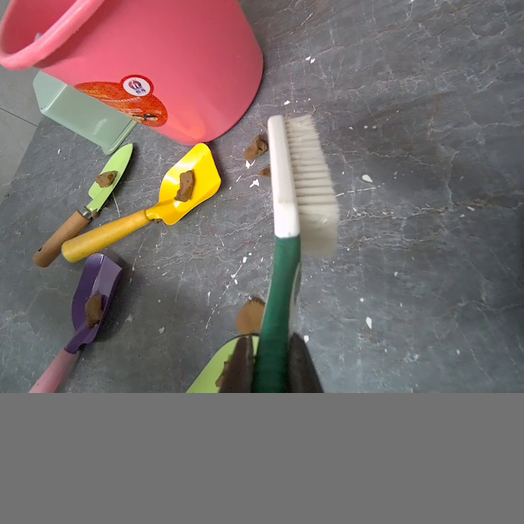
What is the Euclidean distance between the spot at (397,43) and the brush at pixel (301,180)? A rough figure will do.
~9 inches
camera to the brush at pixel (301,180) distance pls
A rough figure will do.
~5 inches
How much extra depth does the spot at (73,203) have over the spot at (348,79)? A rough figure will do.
~7 inches
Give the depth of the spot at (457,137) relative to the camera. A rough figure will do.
~8 inches
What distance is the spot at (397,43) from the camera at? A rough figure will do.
~10 inches
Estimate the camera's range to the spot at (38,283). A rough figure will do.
~17 inches
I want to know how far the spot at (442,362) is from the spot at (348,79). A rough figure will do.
~9 inches
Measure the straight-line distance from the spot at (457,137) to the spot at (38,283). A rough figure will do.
~22 inches
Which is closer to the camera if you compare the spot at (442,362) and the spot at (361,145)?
the spot at (442,362)
